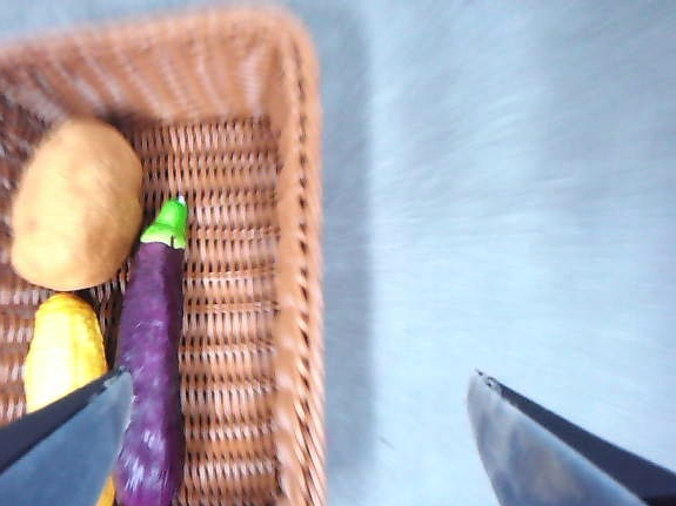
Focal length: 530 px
Q: how far forward along the tool axis is the eggplant at [154, 363] relative to the finger tips
Write numbers in words.
A: Twelve centimetres.
Q: Does aligning the hand with the eggplant at [154, 363] involve moving right?
A: No.
Q: The corn at [62, 353] left of the gripper?
A: Yes.
Q: Estimate how far from the lens the corn at [62, 353] is. Write numbers in words.
A: Twenty-seven centimetres.
